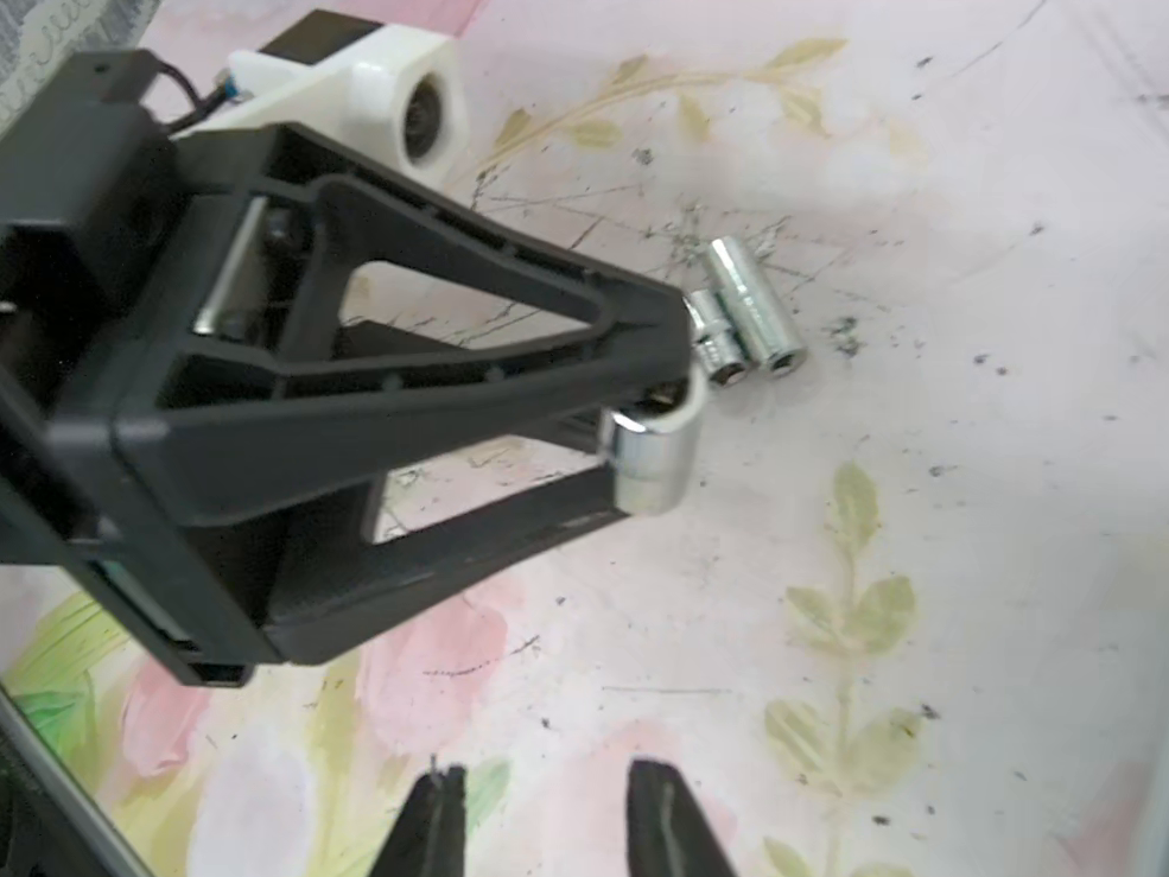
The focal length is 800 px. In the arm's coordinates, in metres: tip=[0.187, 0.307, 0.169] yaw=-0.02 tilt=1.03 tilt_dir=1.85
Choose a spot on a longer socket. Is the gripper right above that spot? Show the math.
Longer socket: at (774, 345)
Spot straight below the gripper: (794, 820)
Error right in the image: about 0.015 m (measured parallel to the ground, though from here the point appears left of the landing spot)
Error up in the image: about 0.125 m
Image right, in the arm's axes = (cos(yaw), sin(yaw)) = (cos(-0.02), sin(-0.02)) = (1.000, -0.020)
Image up, in the arm's axes = (-sin(yaw), cos(yaw)) = (0.020, 1.000)
Move = error right * image right + error up * image up = 0.015 * (1.000, -0.020) + 0.125 * (0.020, 1.000) = (0.017, 0.125) m
Goal = tip + move = (0.187, 0.307) + (0.017, 0.125) = (0.204, 0.432) m
Distance to move = sqrt(0.017^2 + 0.125^2) = 0.126 m
Lined up (within 0.02 m)? 0.126 >= 0.02, so no
